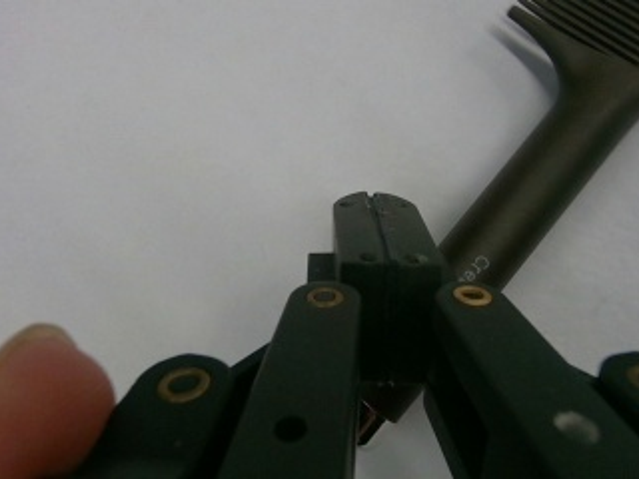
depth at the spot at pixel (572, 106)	0.11 m
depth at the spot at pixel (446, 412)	0.07 m
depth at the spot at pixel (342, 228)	0.09 m
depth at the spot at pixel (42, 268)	0.14 m
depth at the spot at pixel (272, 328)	0.12 m
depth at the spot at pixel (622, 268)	0.11 m
